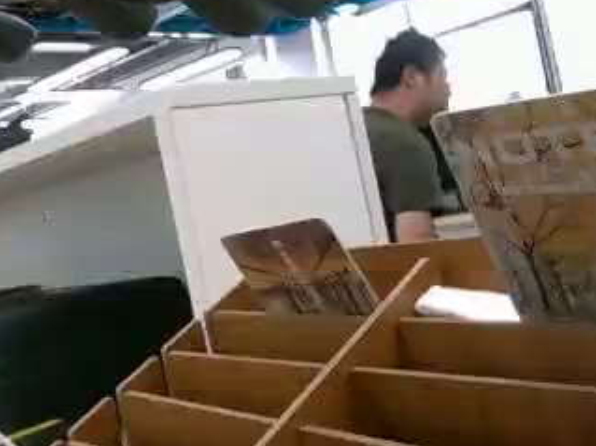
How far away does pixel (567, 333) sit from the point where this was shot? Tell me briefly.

The range from the camera to pixel (567, 333) is 21.7 centimeters.

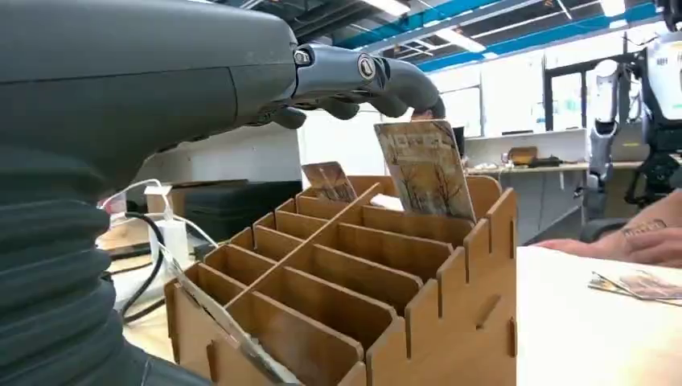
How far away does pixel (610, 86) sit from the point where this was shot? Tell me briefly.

The range from the camera to pixel (610, 86) is 152.5 centimeters.

